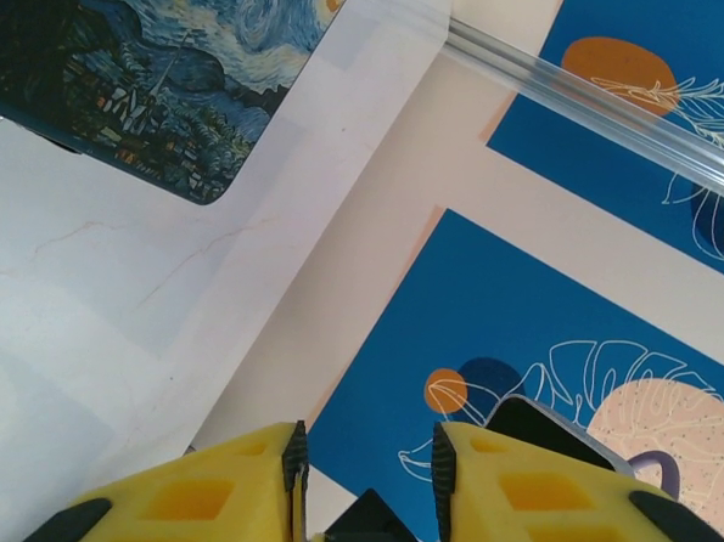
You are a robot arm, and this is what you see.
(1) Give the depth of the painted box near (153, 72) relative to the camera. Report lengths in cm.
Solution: roughly 13.8 cm
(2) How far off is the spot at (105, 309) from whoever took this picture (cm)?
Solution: roughly 31.0 cm
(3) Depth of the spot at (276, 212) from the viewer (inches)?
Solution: roughly 18.9 in
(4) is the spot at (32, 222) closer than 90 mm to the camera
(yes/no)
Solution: no
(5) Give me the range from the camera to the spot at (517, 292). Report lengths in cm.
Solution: roughly 68.4 cm
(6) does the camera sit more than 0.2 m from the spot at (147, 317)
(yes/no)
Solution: yes
